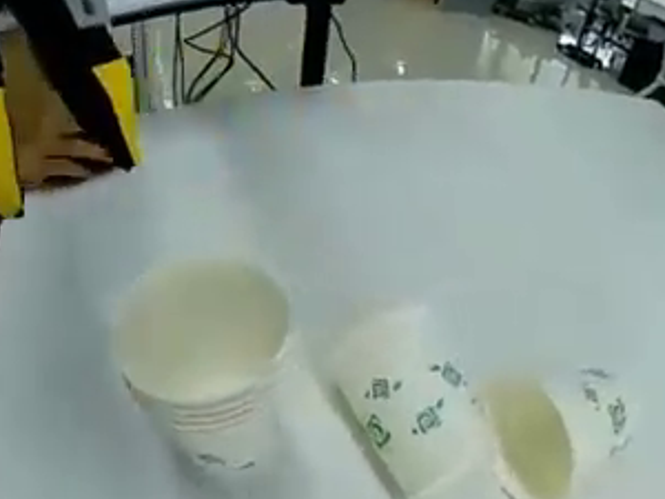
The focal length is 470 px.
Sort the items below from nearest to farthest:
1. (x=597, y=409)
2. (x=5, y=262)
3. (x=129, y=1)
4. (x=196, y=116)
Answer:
(x=597, y=409), (x=5, y=262), (x=129, y=1), (x=196, y=116)

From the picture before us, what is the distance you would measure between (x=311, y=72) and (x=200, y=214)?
36.8cm

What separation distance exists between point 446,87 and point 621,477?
569 mm

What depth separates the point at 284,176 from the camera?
0.43m

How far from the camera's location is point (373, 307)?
0.32 metres

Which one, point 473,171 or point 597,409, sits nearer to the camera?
point 597,409

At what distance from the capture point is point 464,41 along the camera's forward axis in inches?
133.31

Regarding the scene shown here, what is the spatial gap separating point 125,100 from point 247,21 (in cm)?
354.3

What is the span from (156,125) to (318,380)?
37.4 cm

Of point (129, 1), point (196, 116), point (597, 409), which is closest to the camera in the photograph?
point (597, 409)

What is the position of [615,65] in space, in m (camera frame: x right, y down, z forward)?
(2.525, -1.846, 3.520)

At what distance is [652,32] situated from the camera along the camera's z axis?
313.6 centimetres

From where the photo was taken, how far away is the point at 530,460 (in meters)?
0.21

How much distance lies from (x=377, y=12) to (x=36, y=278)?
410.7cm

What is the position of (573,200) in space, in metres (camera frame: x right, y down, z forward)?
(0.256, -0.060, 0.452)

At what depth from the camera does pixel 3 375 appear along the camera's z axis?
0.829 feet

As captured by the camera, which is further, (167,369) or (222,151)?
(222,151)

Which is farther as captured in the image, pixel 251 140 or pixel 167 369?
pixel 251 140

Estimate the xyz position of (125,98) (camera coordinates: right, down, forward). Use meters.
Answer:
(-0.091, -0.067, 0.180)

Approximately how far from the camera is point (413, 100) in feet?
1.93

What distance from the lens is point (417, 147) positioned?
491 mm

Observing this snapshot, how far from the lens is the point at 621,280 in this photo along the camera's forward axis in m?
0.36

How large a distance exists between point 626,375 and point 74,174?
518mm
